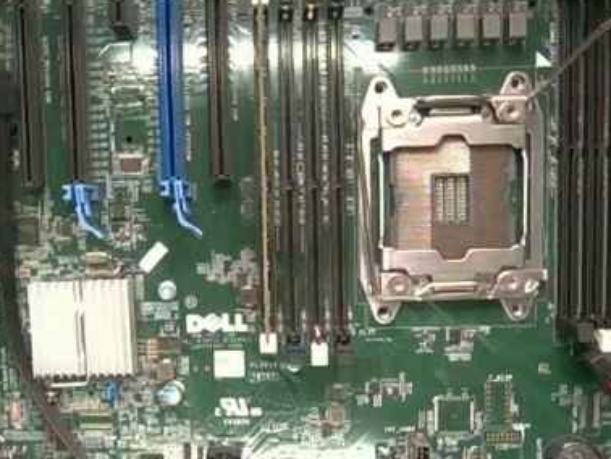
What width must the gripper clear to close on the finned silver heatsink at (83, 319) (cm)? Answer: 4.5 cm
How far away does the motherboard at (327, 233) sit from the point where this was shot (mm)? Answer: 272 mm
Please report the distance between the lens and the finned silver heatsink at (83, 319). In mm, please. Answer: 275 mm
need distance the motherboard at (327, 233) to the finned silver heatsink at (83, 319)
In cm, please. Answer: 11.1 cm
